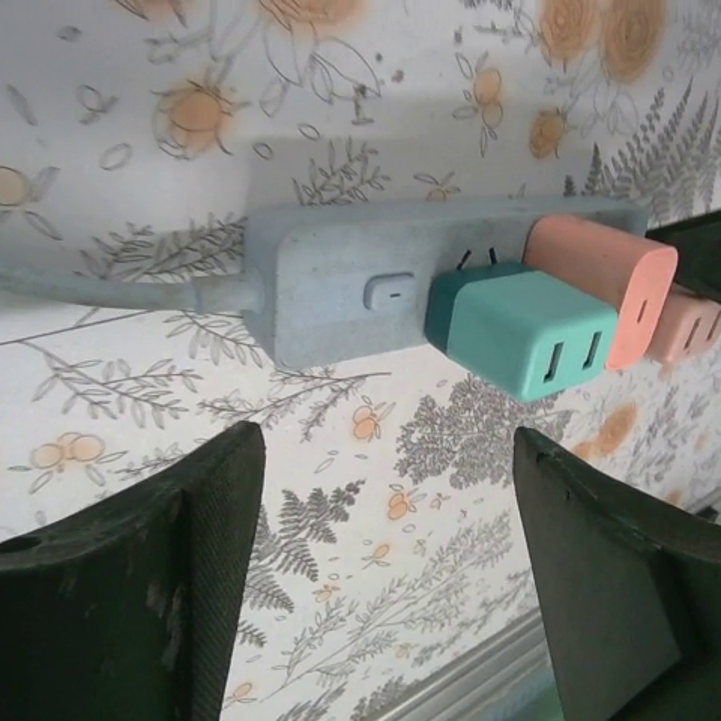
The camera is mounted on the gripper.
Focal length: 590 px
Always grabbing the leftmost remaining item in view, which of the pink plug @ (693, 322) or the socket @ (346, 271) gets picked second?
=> the pink plug
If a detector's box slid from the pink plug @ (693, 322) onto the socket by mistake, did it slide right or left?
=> left
